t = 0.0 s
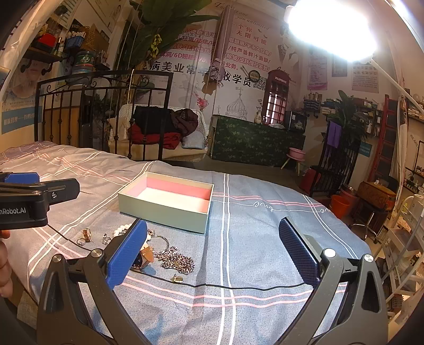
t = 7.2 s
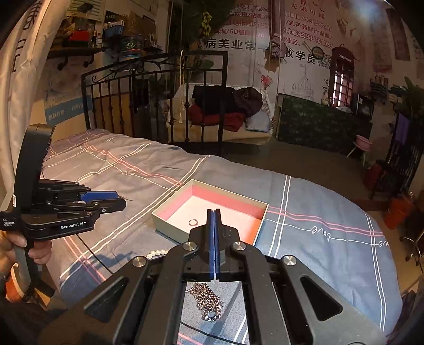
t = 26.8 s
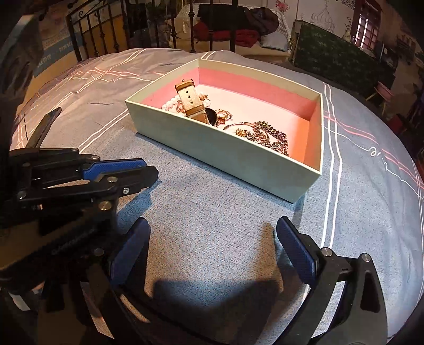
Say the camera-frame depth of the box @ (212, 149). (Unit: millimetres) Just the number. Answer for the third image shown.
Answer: 136
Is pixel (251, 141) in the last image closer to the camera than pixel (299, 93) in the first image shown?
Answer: yep
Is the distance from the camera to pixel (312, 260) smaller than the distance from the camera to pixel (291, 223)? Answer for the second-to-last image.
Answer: yep
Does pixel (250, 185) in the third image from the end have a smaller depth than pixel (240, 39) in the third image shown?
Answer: yep
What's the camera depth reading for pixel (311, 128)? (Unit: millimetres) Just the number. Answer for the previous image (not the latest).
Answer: 2148
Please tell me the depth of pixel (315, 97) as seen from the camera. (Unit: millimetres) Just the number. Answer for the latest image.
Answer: 173
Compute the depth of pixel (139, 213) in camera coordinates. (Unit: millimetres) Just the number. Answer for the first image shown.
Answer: 314
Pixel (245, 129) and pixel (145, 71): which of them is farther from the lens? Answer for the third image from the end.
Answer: pixel (245, 129)
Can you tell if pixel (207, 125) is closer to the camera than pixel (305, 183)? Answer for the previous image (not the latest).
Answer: nope
